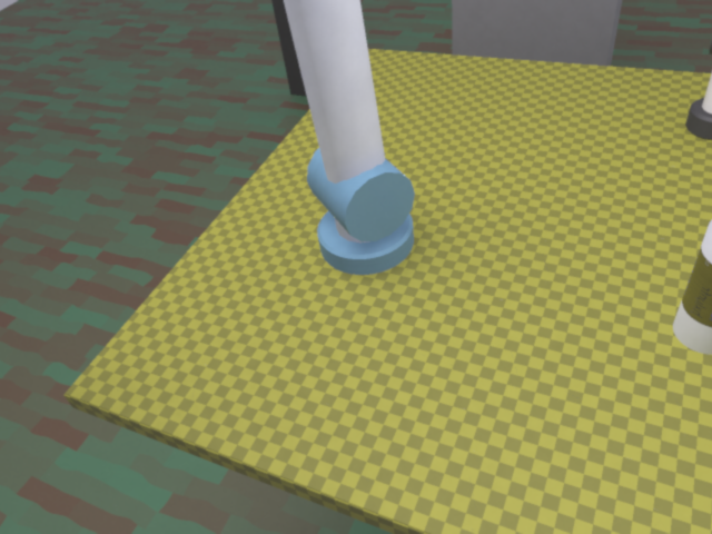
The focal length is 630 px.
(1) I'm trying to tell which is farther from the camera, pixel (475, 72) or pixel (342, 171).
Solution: pixel (475, 72)
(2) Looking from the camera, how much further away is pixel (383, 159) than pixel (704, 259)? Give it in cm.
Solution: 13.5 centimeters
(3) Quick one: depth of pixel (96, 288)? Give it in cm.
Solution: 215.0 centimeters
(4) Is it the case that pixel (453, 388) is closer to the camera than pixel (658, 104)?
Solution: yep
